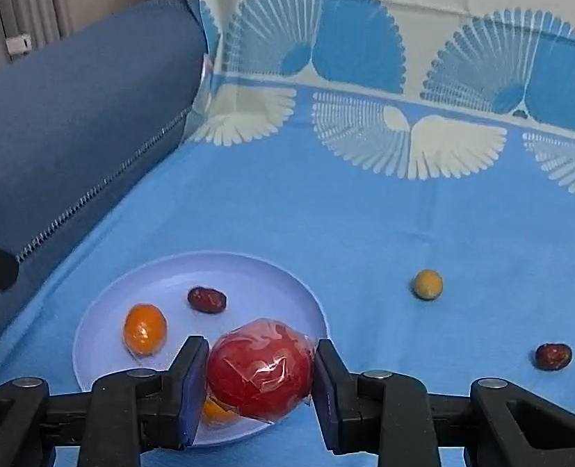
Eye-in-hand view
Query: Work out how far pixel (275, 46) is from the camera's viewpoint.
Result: ~0.715 metres
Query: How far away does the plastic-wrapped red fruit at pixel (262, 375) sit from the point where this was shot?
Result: ~0.123 metres
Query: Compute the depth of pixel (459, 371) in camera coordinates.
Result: ~0.384 metres
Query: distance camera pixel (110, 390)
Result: ~0.090 metres
